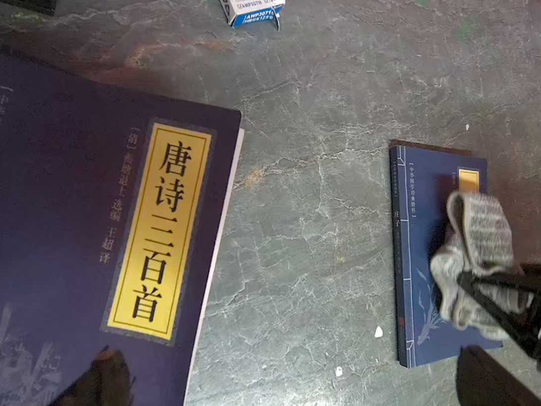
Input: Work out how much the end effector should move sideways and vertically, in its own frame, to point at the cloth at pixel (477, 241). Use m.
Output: Move 0.171 meters to the right and 0.102 meters down.
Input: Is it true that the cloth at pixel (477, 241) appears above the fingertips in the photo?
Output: Yes.
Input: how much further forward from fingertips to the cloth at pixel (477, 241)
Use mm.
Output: Still 188 millimeters.
